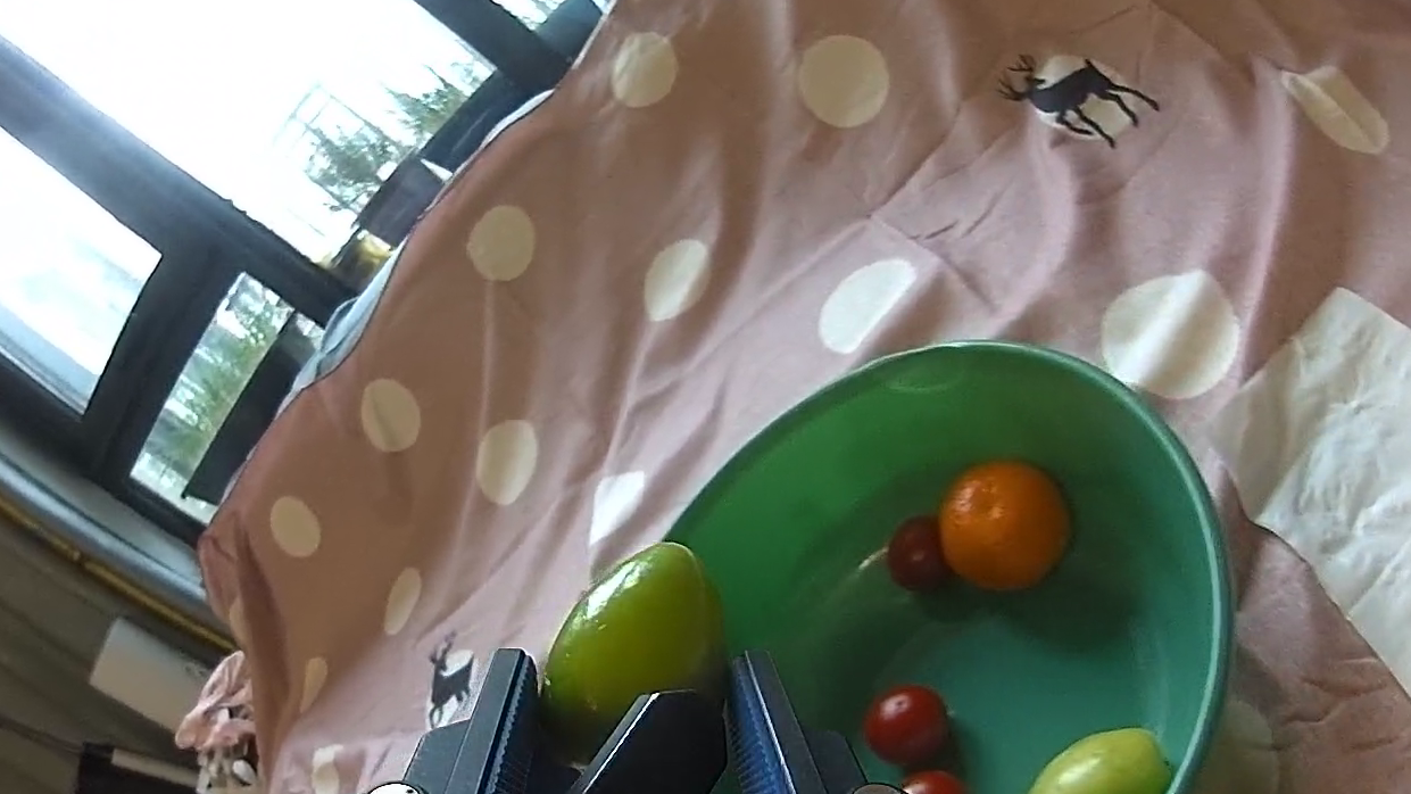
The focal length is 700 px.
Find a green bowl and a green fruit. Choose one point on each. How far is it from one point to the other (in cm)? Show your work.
Green bowl: at (1193, 507), depth ≈ 11.9 cm
Green fruit: at (632, 658), depth ≈ 11.3 cm
Gap across the image ≈ 12.6 cm
Depth gap = 11.9 - 11.3 = 0.6 cm
Straight-line distance = √(gap across the image² + depth gap²) = √(12.6² + 0.6²) = 12.6 cm
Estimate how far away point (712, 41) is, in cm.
46.9
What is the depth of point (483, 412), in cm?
59.5
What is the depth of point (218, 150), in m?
1.04
